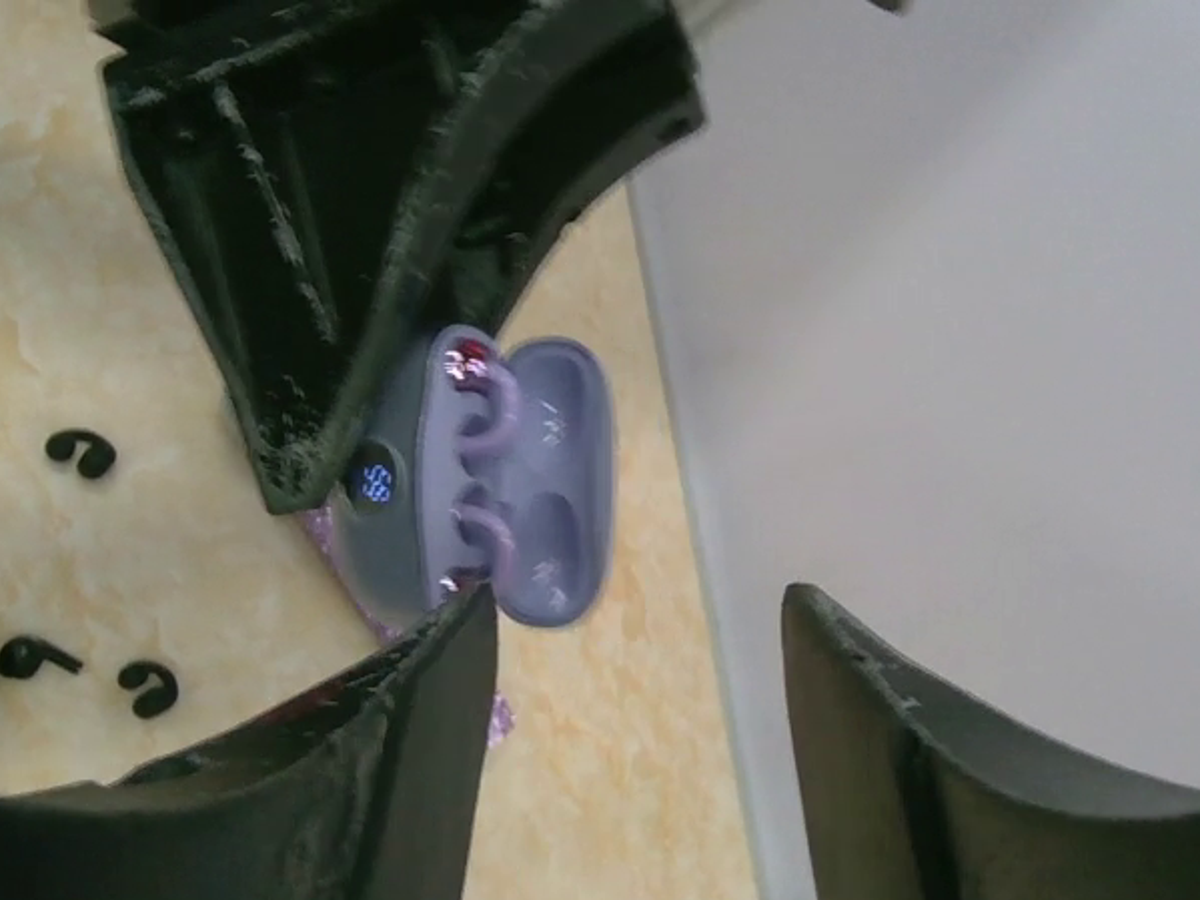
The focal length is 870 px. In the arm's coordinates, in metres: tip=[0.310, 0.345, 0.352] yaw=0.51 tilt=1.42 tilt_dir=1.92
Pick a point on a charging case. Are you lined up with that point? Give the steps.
Charging case: pixel (403, 542)
Where the gripper would land, going straight down: (48, 790)
Error right in the picture ≈ -0.022 m (measured in the arm's xy plane; from this camera angle, the point appears right of the landing spot)
Error up in the picture ≈ 0.017 m
Picture right, in the arm's axes = (cos(yaw), sin(yaw)) = (cos(0.51), sin(0.51)) = (0.873, 0.488)
Picture up, in the arm's axes = (-sin(yaw), cos(yaw)) = (-0.488, 0.873)
Move = error right × picture right + error up × picture up = -0.022 × (0.873, 0.488) + 0.017 × (-0.488, 0.873) = (-0.028, 0.004) m
New position = tip + move = (0.310, 0.345) + (-0.028, 0.004) = (0.282, 0.349) m
Distance to move = √((-0.028)² + 0.004²) = 0.028 m
Lined up (within 0.02 m)? 0.028 ≥ 0.02, so no
